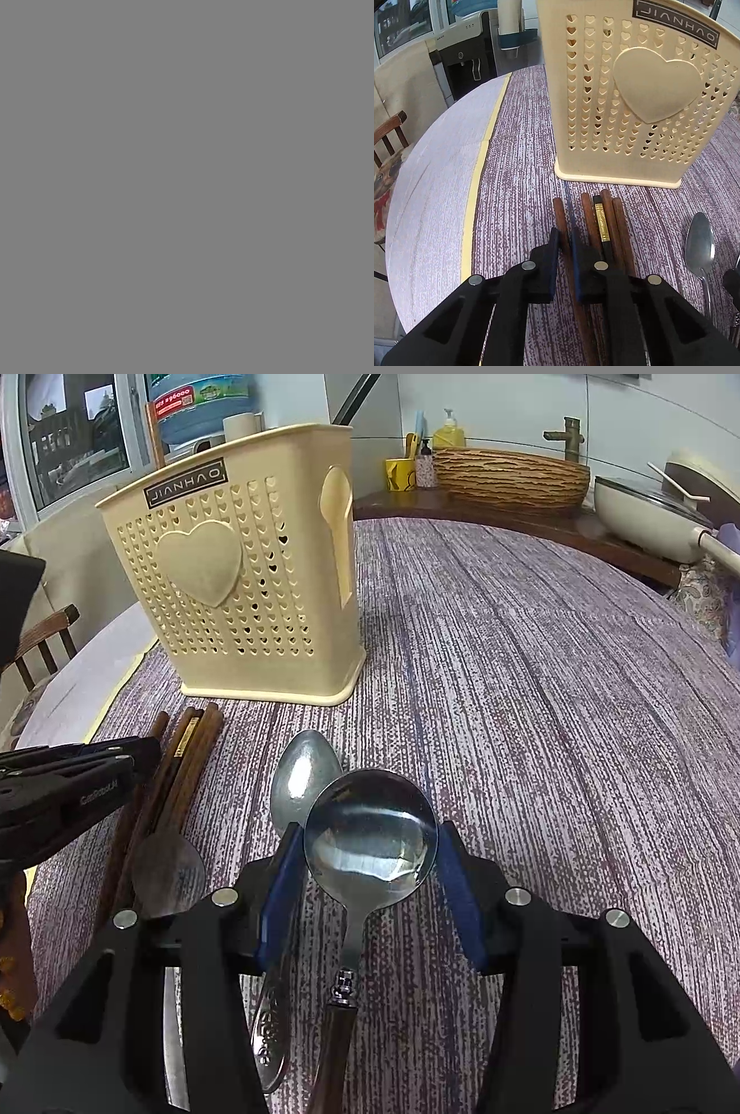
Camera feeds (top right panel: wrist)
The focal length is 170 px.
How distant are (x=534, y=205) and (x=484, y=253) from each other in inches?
2.30

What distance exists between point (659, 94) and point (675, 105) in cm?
1.4

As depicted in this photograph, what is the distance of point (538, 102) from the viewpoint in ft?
0.83

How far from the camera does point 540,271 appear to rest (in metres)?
0.08

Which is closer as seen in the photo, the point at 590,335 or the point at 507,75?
the point at 590,335

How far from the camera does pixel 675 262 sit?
0.10 m

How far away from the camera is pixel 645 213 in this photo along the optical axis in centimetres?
13.2

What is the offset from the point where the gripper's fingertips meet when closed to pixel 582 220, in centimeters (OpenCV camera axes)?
(1.4, -0.9, 0.4)

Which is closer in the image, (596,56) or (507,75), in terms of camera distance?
(596,56)

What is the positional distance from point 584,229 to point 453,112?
315 mm

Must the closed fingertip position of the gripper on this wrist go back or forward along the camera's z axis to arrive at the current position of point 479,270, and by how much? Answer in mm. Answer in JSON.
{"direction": "back", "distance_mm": 18}

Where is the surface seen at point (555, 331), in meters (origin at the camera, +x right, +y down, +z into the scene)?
(-0.003, 0.099, 0.084)

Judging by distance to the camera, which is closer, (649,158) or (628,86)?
(628,86)

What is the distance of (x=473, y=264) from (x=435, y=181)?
0.379ft

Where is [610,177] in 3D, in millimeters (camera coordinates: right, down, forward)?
(48, -5, 150)

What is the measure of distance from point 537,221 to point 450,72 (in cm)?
85.2

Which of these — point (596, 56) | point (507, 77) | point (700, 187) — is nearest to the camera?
point (596, 56)

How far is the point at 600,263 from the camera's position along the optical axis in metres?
0.08

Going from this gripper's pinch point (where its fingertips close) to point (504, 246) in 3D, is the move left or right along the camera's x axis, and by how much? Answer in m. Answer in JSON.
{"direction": "left", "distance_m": 0.048}

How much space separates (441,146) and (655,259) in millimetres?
286

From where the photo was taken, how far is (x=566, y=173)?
0.508ft

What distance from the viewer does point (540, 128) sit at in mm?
207

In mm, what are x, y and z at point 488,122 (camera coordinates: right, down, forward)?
(-102, -89, 229)

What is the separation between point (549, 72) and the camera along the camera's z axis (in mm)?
83

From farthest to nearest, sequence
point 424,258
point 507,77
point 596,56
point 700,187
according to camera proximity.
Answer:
1. point 507,77
2. point 700,187
3. point 424,258
4. point 596,56

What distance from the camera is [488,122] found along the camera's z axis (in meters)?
0.23

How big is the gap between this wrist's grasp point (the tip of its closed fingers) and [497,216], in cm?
5.8
